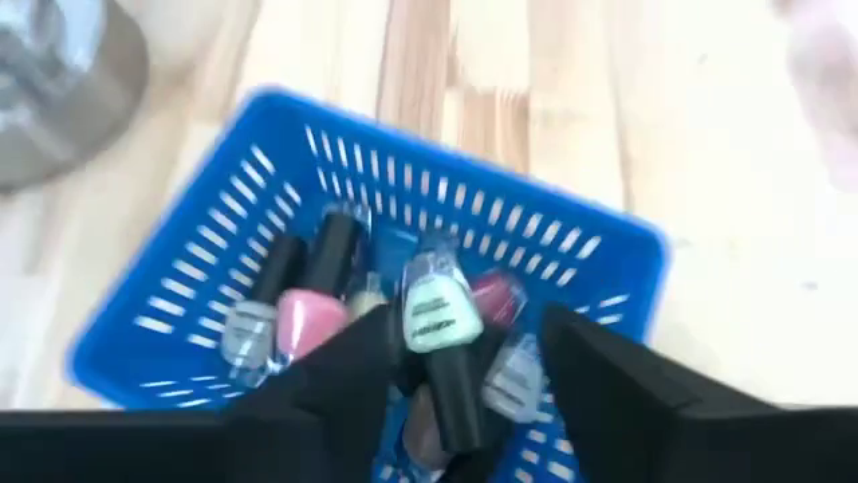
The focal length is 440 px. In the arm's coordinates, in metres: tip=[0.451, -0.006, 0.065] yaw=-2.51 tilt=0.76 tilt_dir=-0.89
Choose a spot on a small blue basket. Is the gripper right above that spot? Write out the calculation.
Small blue basket: pixel (188, 281)
Where the gripper would land: (469, 342)
Gap right in the picture ≈ -0.097 m
Gap up in the picture ≈ 0.024 m
Picture right, in the arm's axes = (cos(yaw), sin(yaw)) = (cos(-2.51), sin(-2.51)) = (-0.807, -0.590)
Picture up, in the arm's axes = (-sin(yaw), cos(yaw)) = (0.590, -0.807)
Move = gap right × picture right + gap up × picture up = -0.097 × (-0.807, -0.590) + 0.024 × (0.590, -0.807) = (0.092, 0.038) m
Goal = tip + move = (0.451, -0.006) + (0.092, 0.038) = (0.543, 0.032) m
Length of the move = √(0.092² + 0.038²) = 0.100 m
Lined up (within 0.02 m)? 0.100 ≥ 0.02, so no
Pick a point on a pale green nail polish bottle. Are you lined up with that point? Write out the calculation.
Pale green nail polish bottle: pixel (443, 313)
Where the gripper would land: (469, 342)
Gap right in the picture ≈ -0.009 m
Gap up in the picture ≈ 0.009 m
Picture right, in the arm's axes = (cos(yaw), sin(yaw)) = (cos(-2.51), sin(-2.51)) = (-0.807, -0.590)
Picture up, in the arm's axes = (-sin(yaw), cos(yaw)) = (0.590, -0.807)
Move = gap right × picture right + gap up × picture up = -0.009 × (-0.807, -0.590) + 0.009 × (0.590, -0.807) = (0.013, -0.002) m
Goal = tip + move = (0.451, -0.006) + (0.013, -0.002) = (0.464, -0.008) m
Length of the move = √(0.013² + (-0.002)²) = 0.013 m
Lined up (within 0.02 m)? 0.013 < 0.02, so yes
